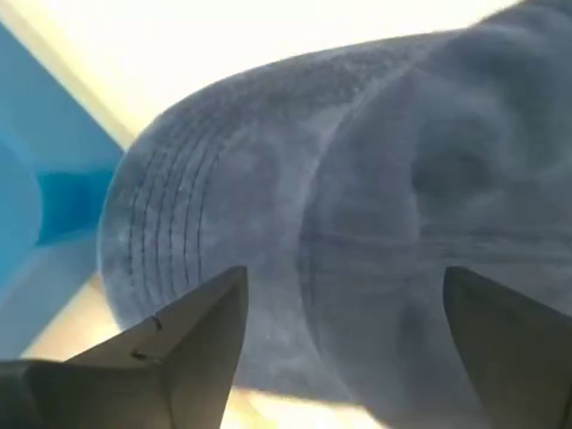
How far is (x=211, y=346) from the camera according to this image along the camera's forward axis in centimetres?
7.8

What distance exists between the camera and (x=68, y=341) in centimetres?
21.6

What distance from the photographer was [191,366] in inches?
2.72

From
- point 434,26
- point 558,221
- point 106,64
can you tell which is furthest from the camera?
point 106,64

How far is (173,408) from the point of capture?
0.205ft

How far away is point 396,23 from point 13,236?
0.692 ft

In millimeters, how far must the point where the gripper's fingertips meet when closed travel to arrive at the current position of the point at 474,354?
36

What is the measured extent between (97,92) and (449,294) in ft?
0.604

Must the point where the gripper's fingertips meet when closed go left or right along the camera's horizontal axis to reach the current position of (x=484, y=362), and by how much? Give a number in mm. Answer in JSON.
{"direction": "right", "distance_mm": 26}

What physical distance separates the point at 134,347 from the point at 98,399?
19mm

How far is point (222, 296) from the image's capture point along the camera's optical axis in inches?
3.31

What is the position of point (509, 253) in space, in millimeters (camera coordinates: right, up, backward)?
(81, -14, -132)

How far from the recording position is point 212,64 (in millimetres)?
184

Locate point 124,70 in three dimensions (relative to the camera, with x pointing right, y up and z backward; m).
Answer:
(-0.078, 0.069, -0.192)

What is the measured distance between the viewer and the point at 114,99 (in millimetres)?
193

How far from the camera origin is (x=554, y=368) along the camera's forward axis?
0.201ft

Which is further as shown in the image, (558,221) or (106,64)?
(106,64)

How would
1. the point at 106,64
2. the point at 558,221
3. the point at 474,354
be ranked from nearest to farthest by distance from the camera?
the point at 474,354 < the point at 558,221 < the point at 106,64

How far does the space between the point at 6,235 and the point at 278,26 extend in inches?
6.69

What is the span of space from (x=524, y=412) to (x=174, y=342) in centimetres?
6.6

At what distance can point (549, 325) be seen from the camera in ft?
0.217

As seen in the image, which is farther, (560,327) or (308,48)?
(308,48)

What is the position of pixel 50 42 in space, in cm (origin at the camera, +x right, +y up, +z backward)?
(-11.5, 8.4, -19.6)

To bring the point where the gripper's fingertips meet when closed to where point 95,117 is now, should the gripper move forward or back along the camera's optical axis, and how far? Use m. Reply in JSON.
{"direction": "forward", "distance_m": 0.087}

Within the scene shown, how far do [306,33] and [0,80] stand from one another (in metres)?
0.126

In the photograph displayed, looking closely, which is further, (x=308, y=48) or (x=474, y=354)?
(x=308, y=48)

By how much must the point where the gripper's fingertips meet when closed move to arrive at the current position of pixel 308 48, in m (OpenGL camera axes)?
(-0.008, 0.094, -0.065)
